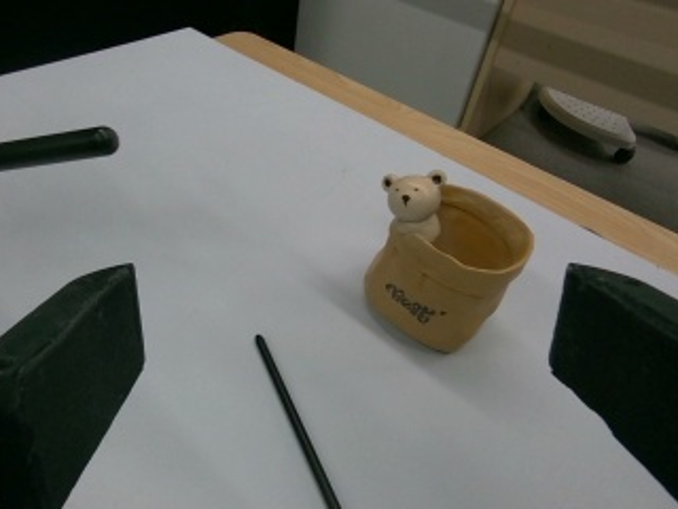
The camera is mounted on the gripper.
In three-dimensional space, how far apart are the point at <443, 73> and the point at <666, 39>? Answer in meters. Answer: About 0.560 meters.
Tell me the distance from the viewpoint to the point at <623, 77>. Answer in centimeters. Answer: About 126.6 centimeters.
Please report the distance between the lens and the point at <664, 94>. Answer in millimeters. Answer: About 1237 millimeters.
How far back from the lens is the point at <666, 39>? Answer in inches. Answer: About 46.3 inches.
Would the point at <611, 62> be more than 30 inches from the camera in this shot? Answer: Yep.
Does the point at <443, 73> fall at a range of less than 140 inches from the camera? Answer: Yep.
